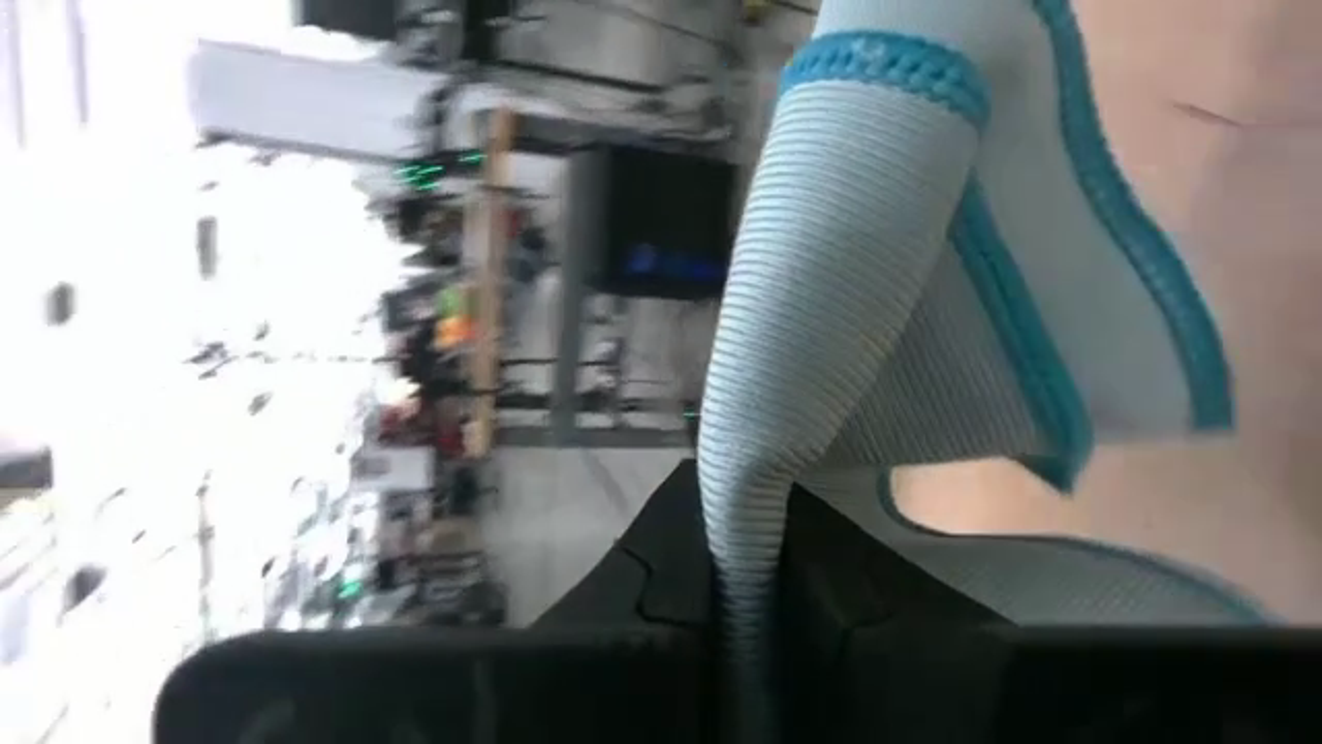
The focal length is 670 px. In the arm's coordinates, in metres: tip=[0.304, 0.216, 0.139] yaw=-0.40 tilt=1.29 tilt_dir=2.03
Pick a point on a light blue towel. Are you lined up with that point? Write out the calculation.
Light blue towel: pixel (746, 542)
Where the gripper would land, going straight down: (1278, 526)
Error right in the picture ≈ 0.026 m (as if seen from straight overhead; perspective puts the point's pixel left of the landing spot)
Error up in the picture ≈ -0.010 m
Picture right, in the arm's axes = (cos(yaw), sin(yaw)) = (cos(-0.40), sin(-0.40)) = (0.921, -0.389)
Picture up, in the arm's axes = (-sin(yaw), cos(yaw)) = (0.389, 0.921)
Move = error right * picture right + error up * picture up = 0.026 * (0.921, -0.389) + (-0.010) * (0.389, 0.921) = (0.020, -0.019) m
Target = tip + move = (0.304, 0.216) + (0.020, -0.019) = (0.324, 0.197) m
Length of the move = sqrt(0.020^2 + (-0.019)^2) = 0.028 m
Lined up (within 0.02 m)? 0.028 >= 0.02, so no
